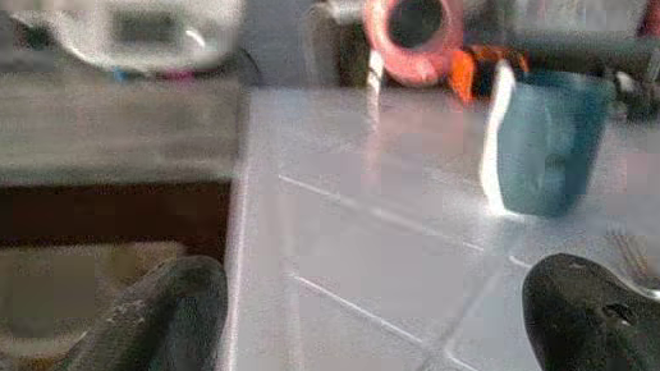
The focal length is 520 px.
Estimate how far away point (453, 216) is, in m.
0.38
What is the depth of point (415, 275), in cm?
30.0
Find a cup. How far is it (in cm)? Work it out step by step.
Position in the image: (549, 115)
Opposite edges: (486, 133), (597, 152)
Apparent span = √((597 - 486)² + (152 - 133)²) = 113 px
Real span ≈ 7.3 cm
Distance = focal length · real span / apparent span = 520 · 7.3 / 113 = 33.6 cm
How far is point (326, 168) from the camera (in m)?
0.47
